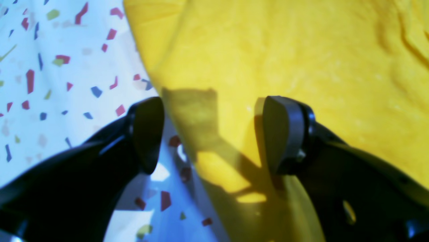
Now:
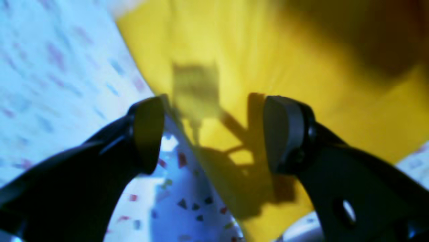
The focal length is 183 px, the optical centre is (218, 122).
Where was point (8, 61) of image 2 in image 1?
out of view
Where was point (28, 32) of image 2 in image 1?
out of view
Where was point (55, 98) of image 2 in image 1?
[14, 121]
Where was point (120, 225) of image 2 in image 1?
out of view
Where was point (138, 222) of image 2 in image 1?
out of view
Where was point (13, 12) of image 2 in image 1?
out of view
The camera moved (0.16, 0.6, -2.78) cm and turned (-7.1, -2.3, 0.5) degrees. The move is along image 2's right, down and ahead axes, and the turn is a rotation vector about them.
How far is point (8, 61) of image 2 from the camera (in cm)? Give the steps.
In image 1: out of view, so can't triangulate
Estimated depth ≈ 17.5 cm
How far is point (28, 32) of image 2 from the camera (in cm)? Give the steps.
In image 1: out of view, so can't triangulate
Estimated depth ≈ 17.0 cm
